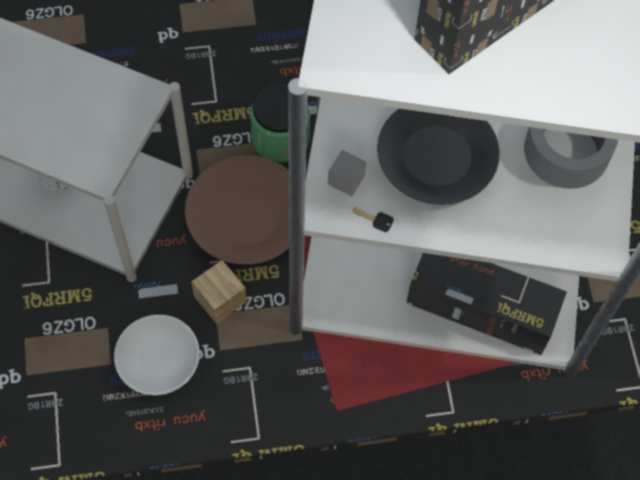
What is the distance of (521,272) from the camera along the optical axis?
1.829 meters

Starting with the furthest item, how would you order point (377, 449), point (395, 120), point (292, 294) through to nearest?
point (377, 449) → point (292, 294) → point (395, 120)

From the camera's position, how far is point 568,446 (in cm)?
268.3

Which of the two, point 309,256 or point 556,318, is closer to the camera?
point 556,318

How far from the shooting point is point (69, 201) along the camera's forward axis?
186.5 cm

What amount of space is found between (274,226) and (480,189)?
445 millimetres

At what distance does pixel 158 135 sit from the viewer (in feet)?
6.331

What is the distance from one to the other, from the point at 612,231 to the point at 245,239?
1.904 feet

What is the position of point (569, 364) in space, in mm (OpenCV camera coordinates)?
(351, 175, 1747)

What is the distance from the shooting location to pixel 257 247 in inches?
72.48

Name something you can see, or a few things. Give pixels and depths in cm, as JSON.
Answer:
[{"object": "block", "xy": [347, 173], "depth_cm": 149.1}, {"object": "plate", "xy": [437, 155], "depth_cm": 153.9}]

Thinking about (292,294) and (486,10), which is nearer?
(486,10)

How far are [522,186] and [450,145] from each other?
102 mm

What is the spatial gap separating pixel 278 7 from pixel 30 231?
21.70 inches

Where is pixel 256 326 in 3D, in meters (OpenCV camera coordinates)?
(-0.092, 0.125, 1.798)

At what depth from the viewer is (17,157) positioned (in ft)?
5.324

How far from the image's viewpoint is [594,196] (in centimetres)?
152.4

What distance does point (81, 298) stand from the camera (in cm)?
181.1
